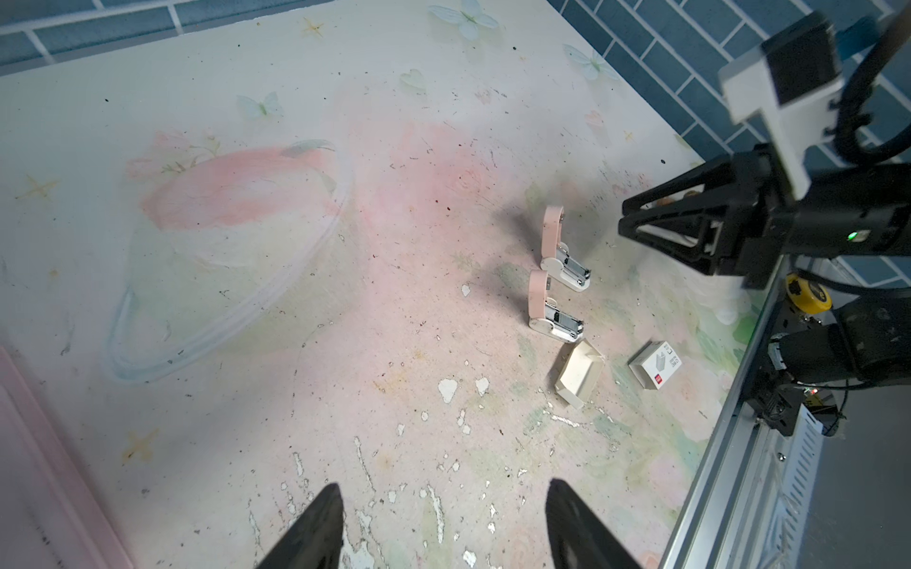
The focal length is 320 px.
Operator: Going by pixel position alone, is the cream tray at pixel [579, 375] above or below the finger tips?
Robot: The cream tray at pixel [579, 375] appears above the finger tips in the frame.
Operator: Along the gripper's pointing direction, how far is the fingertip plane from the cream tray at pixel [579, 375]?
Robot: Around 20.5 centimeters to go.
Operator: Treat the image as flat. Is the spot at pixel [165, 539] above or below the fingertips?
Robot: In the image, the spot at pixel [165, 539] is below the fingertips.
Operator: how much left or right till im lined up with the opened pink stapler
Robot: It's 11.6 centimeters to the right.
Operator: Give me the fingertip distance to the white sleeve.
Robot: 35.6 centimeters in a straight line.
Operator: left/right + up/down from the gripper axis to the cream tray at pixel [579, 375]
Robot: Go 14.4 centimeters to the right and 11.7 centimeters down.
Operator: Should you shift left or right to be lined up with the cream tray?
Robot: From what I can see, right.
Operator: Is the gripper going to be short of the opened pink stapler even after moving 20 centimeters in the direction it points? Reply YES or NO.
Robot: YES
